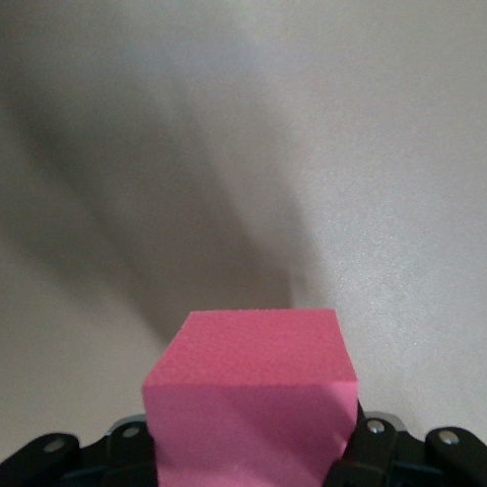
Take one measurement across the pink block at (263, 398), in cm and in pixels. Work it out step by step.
Real size ≈ 5.7 cm
Endpoints: (143, 398), (356, 398)
Size in pixels = 356 - 143 = 213 px
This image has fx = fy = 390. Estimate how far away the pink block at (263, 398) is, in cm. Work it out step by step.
Distance from the camera = focal length * real size / size in pixels = 390 * 5.7 / 213 = 10.4 cm
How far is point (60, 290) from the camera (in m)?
0.201
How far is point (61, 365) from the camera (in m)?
0.208
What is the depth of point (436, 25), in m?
0.186
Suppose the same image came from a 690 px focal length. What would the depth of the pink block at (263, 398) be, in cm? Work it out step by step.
Distance from the camera = focal length * real size / size in pixels = 690 * 5.7 / 213 = 18.5 cm
